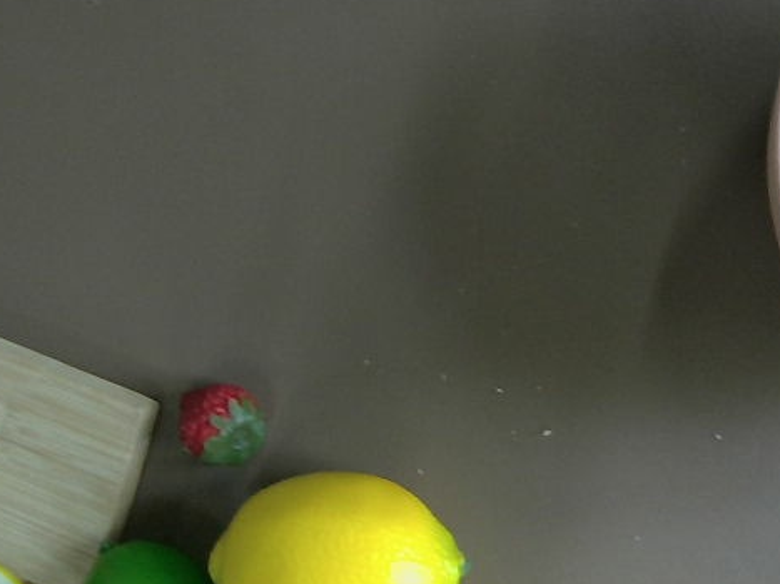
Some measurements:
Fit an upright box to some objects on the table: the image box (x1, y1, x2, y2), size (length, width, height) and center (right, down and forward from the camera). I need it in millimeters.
1. red strawberry: [179, 384, 267, 466]; [32, 28, 30]; [-64, 52, 322] mm

